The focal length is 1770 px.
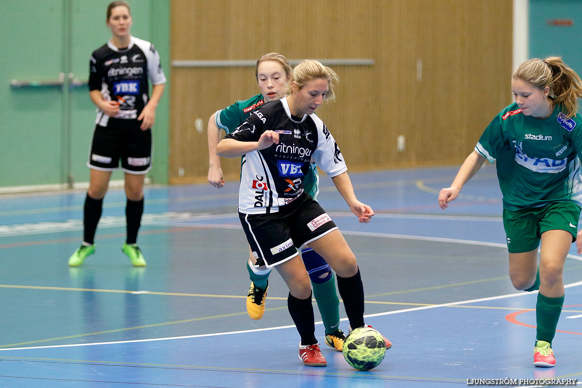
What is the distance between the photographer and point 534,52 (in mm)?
42562

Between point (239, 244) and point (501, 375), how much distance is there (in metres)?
9.06

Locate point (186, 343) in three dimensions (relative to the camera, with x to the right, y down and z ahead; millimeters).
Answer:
(-551, 789, 9336)

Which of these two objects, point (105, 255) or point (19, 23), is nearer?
point (105, 255)

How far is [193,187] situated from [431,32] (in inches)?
417

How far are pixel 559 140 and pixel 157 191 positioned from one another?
18.4m

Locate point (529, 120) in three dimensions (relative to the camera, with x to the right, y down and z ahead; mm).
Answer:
(1187, -366, 8789)

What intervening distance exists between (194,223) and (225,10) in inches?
410

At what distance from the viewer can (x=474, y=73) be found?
131 ft

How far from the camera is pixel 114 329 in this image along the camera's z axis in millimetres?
9992

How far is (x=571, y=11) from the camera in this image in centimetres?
4344

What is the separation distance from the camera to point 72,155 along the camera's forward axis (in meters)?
26.6

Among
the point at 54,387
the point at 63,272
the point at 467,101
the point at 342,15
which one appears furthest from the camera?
the point at 467,101

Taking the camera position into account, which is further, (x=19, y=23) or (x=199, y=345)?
(x=19, y=23)

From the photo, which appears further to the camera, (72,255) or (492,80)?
(492,80)

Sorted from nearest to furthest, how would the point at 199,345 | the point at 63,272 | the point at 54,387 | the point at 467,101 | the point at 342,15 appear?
the point at 54,387 < the point at 199,345 < the point at 63,272 < the point at 342,15 < the point at 467,101

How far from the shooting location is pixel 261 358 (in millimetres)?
8742

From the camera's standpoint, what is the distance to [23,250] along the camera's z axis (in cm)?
1598

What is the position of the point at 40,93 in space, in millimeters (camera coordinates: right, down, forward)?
(-3627, -1460, 25609)

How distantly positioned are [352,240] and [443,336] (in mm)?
7760

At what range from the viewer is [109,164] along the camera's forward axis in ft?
47.3

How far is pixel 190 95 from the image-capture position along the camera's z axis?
29047mm

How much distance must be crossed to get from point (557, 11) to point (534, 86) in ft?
116
